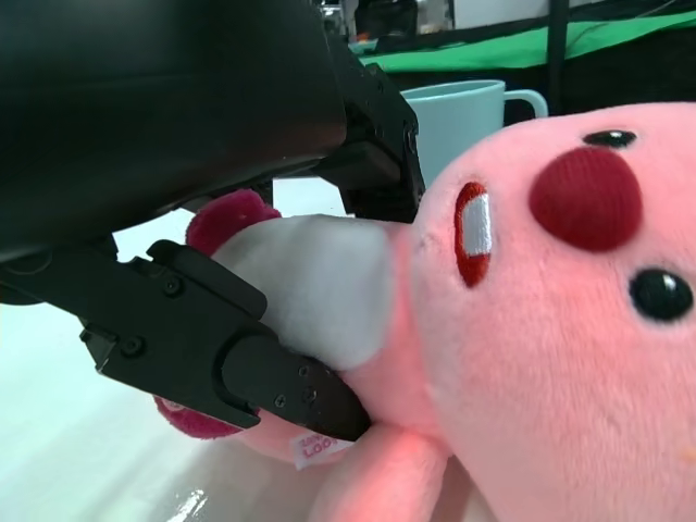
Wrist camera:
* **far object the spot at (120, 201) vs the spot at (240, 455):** The spot at (240, 455)
